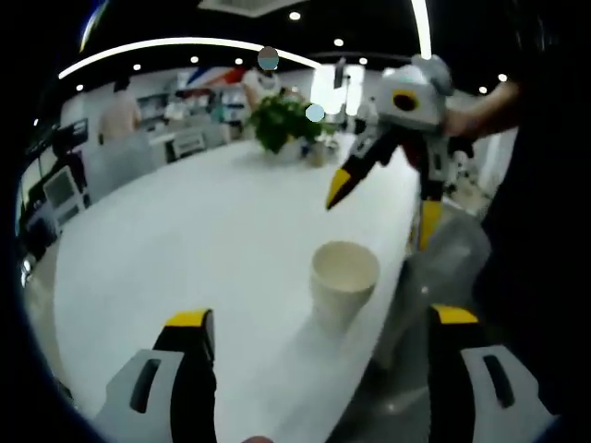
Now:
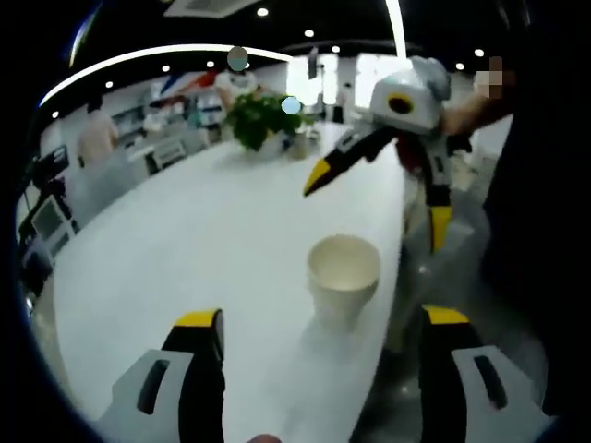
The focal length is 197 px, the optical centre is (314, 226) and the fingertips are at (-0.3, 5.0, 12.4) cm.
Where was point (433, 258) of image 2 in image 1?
[431, 278]
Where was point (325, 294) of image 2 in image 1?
[323, 293]
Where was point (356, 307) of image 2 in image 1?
[352, 311]
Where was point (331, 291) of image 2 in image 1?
[329, 291]
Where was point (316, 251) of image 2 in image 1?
[320, 253]
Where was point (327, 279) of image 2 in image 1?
[327, 280]
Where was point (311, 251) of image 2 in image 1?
[316, 253]
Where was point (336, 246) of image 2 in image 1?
[339, 249]
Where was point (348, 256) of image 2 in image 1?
[349, 258]
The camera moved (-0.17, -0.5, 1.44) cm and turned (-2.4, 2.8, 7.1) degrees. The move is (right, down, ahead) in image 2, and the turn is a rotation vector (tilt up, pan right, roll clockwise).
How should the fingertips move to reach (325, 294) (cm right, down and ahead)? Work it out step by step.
Same point in image 1: (323, 293)
Lens distortion: small
Without the rotation = (323, 293) rotated by (2.4, -2.8, -7.1) degrees = (321, 283)
Disparity in y = 283 − 294 = -11 px
Pixels from centre = 283 − 226 = 57 px
Depth = (focal length × move down − pixels from centre × move ahead) / disparity = (197 × (-0.5) − 57 × 1.44) / (-11) = (-98.5 − 82.08) / (-11) = -180.58 / (-11) = 16.4 cm
Right of the camera ≈ 1.0 cm
Down from the camera ≈ 6.0 cm
Offset = (right, down, depth) − fingertips = (1.0, 6.0, 16.4) − (-0.3, 5.0, 12.4) = (1.3, 1.0, 4.0) cm
Would closing now pinch that exact spot? no
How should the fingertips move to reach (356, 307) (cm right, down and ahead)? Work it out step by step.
Same point in image 1: (352, 311)
Lens distortion: small
Without the rotation = (352, 311) rotated by (2.4, -2.8, -7.1) degrees = (351, 296)
Disparity in y = 296 − 307 = -11 px
Pixels from centre = 296 − 226 = 70 px
Depth = (focal length × move down − pixels from centre × move ahead) / disparity = (197 × (-0.5) − 70 × 1.44) / (-11) = (-98.5 − 100.8) / (-11) = -199.3 / (-11) = 18.1 cm
Right of the camera ≈ 4.2 cm
Down from the camera ≈ 8.1 cm
Offset = (right, down, depth) − fingertips = (4.2, 8.1, 18.1) − (-0.3, 5.0, 12.4) = (4.5, 3.1, 5.7) cm
Would closing now pinch that exact spot? no
